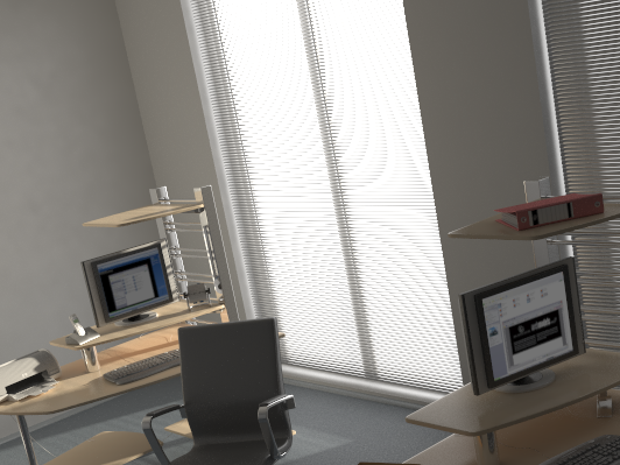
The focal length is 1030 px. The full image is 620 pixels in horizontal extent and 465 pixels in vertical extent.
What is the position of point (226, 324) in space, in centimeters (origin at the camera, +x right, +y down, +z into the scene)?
(-39, 43, 482)

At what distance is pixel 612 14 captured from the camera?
15.2ft

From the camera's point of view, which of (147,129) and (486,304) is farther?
(147,129)

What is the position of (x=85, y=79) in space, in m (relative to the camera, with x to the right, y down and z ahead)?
(-1.57, -1.06, 7.40)

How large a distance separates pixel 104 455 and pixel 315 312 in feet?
5.97

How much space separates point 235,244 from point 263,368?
8.55 ft

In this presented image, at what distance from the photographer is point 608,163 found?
4.82m

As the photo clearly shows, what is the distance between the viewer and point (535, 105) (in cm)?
498

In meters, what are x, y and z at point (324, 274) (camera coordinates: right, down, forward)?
(0.09, 0.27, 6.65)

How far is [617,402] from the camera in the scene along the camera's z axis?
12.5 ft

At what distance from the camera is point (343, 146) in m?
6.19

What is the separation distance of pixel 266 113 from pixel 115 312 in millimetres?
1705

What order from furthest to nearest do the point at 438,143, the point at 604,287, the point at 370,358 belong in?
the point at 370,358 > the point at 438,143 > the point at 604,287

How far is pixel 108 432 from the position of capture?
5.95 m

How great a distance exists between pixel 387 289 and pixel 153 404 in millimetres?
2042

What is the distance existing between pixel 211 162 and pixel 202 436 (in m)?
2.71

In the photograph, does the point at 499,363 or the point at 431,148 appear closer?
the point at 499,363

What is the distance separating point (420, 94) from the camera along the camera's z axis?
218 inches

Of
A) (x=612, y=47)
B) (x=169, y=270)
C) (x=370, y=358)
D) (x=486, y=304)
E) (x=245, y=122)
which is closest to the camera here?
(x=486, y=304)

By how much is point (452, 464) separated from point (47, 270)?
14.3 ft

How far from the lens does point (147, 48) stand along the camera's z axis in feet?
24.2

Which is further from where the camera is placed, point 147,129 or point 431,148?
point 147,129

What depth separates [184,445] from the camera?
631cm
